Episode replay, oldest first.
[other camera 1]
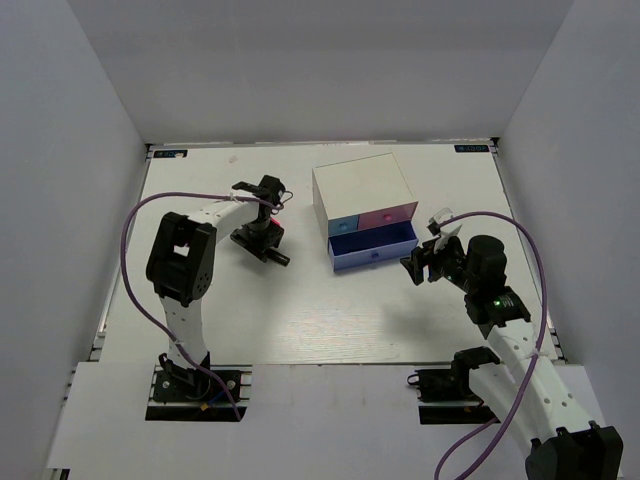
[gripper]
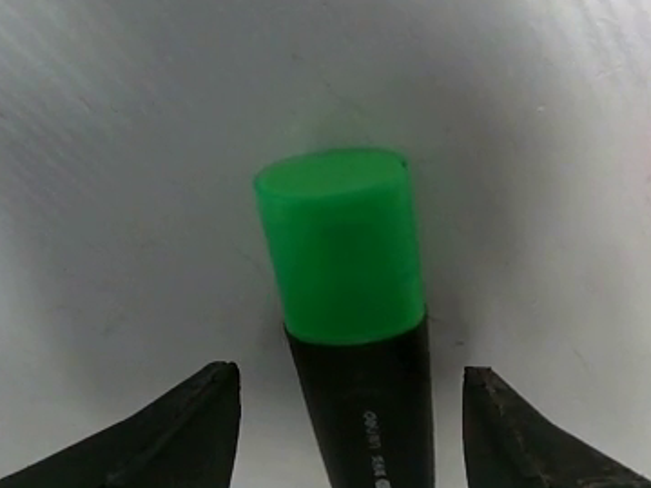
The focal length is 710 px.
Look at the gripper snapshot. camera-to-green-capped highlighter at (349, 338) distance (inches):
5.2
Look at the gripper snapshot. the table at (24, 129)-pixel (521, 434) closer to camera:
pixel (521, 434)
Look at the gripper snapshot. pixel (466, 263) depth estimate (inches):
5.6
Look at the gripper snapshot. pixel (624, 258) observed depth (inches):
5.5
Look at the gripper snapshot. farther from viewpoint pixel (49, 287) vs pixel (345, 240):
pixel (49, 287)
